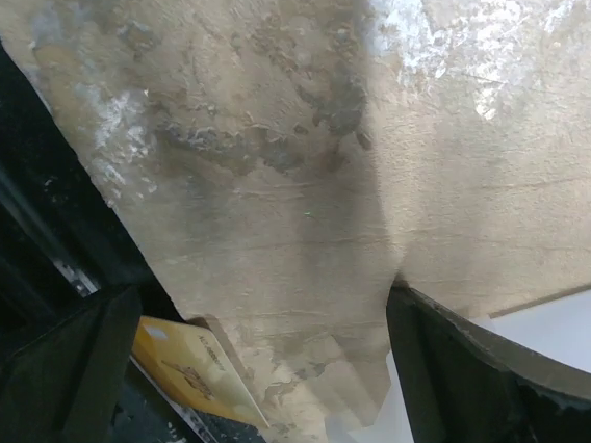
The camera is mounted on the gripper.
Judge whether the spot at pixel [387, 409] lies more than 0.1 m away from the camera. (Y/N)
Y

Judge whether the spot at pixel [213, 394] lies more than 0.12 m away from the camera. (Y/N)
Y

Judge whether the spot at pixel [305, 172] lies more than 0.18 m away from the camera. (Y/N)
N

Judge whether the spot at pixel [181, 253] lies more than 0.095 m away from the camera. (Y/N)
Y

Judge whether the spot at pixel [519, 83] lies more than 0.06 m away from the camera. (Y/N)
Y

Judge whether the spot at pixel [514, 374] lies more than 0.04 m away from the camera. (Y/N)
Y

